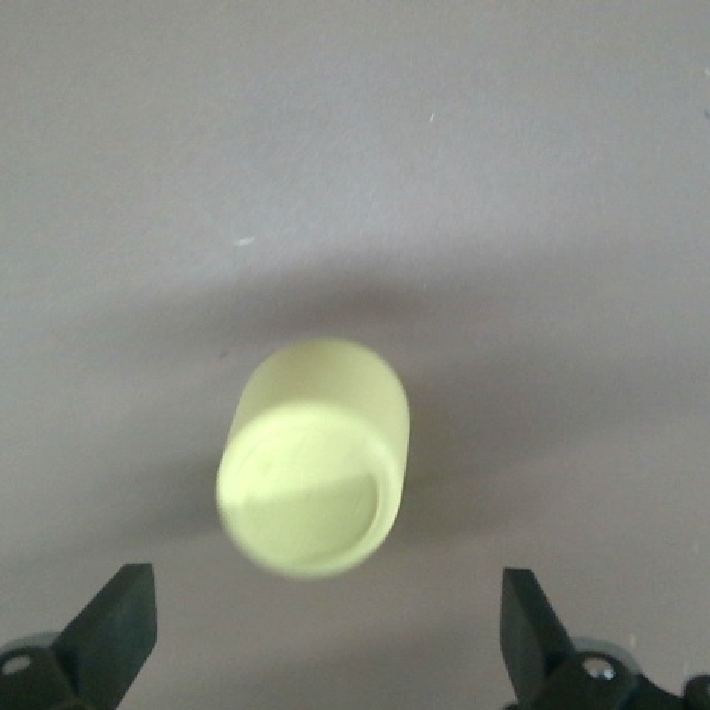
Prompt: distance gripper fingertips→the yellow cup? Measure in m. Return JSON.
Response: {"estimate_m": 0.034}

